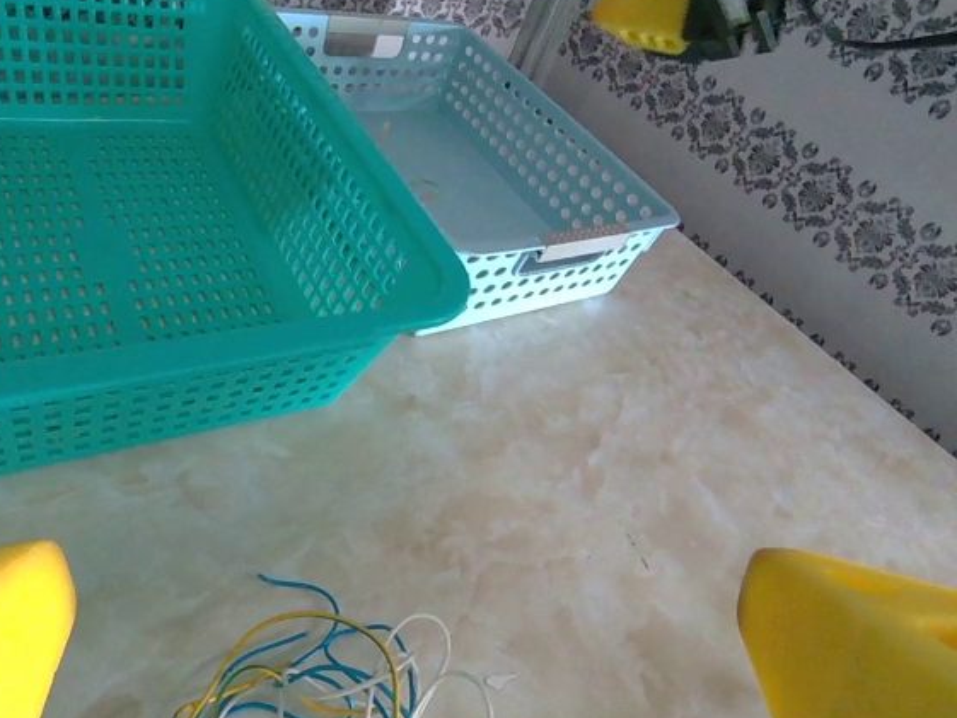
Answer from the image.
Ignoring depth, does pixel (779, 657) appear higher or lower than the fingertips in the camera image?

Lower.

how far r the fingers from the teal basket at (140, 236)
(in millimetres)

370 mm.

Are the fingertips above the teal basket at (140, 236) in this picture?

No.

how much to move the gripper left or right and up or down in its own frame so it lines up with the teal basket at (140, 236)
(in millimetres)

Left 163 mm, then down 55 mm.

